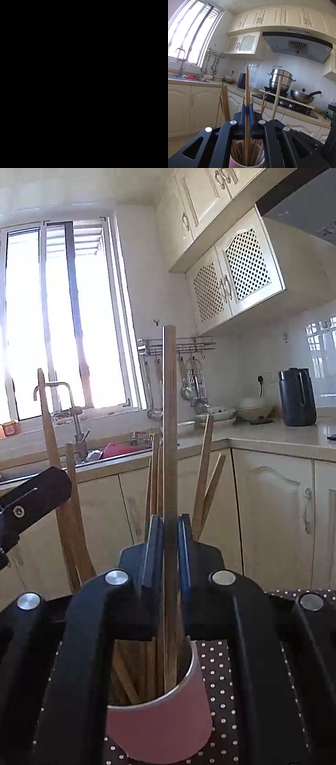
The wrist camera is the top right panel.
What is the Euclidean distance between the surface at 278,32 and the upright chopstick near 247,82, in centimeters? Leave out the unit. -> 91.7
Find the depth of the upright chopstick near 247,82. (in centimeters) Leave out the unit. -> 15.3
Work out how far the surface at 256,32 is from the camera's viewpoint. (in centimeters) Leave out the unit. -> 113.1
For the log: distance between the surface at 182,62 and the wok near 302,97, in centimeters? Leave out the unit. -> 153.2
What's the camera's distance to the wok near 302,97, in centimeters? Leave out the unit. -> 67.8
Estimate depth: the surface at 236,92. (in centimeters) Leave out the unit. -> 87.9
